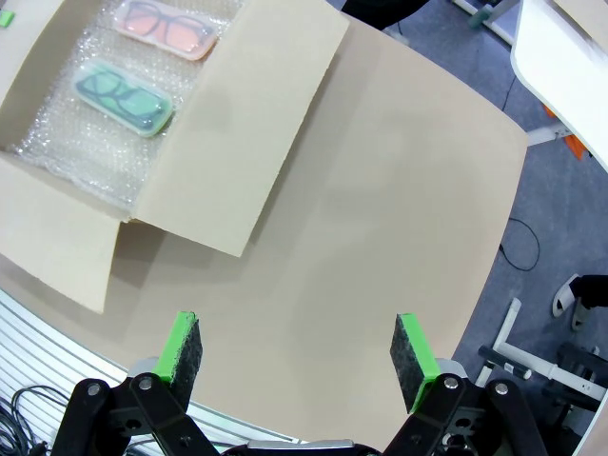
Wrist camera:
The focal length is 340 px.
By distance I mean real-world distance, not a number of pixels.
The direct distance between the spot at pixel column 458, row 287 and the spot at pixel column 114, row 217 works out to 46.1 cm.
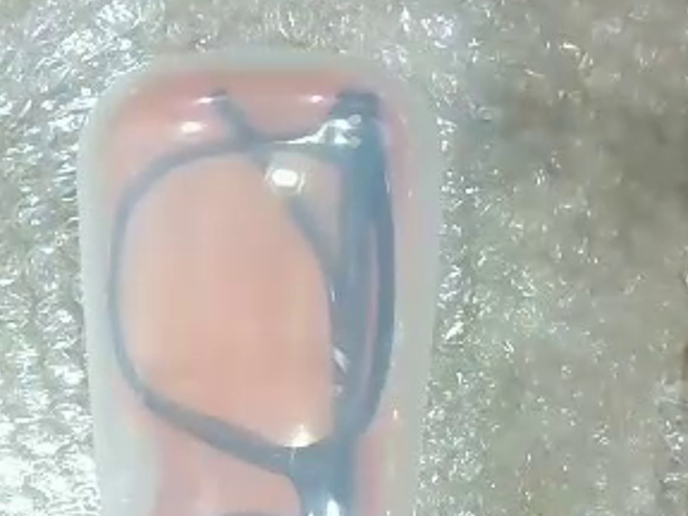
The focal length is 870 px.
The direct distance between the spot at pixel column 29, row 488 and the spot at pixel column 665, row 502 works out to 15.0 cm.
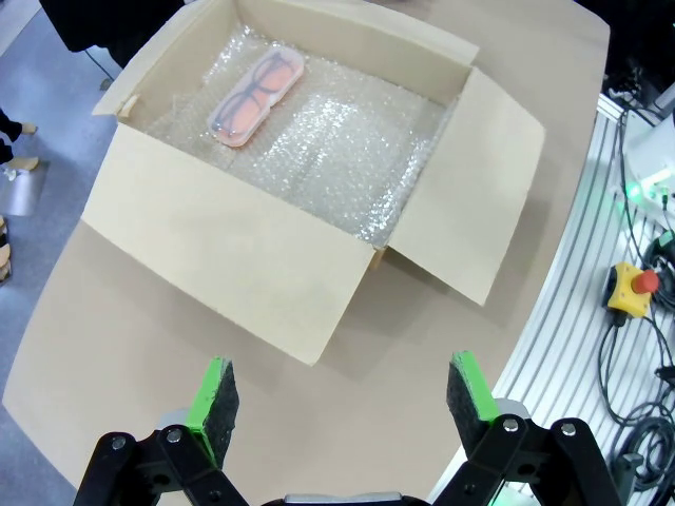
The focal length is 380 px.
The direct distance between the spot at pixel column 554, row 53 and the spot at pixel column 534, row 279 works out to 41.4 cm.
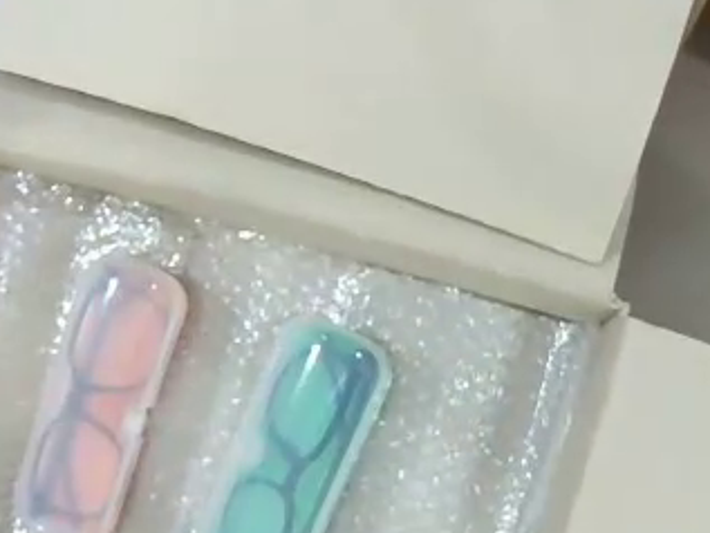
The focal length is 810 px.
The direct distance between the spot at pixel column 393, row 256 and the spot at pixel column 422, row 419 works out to 8.6 cm.
